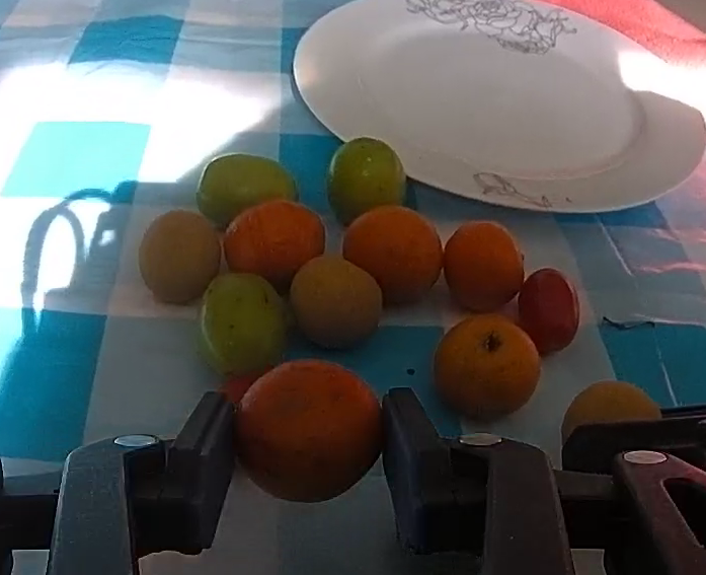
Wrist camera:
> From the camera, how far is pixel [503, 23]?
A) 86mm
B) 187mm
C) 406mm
C
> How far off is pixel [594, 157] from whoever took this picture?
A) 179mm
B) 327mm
B
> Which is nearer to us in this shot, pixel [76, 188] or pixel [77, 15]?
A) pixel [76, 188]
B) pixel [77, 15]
A
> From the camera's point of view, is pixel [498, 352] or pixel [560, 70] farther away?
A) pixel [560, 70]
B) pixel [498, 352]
A
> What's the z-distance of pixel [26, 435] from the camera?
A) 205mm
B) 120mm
A
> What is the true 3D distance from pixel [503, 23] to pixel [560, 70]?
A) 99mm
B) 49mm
B
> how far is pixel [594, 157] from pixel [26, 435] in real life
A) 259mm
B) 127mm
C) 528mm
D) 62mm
A
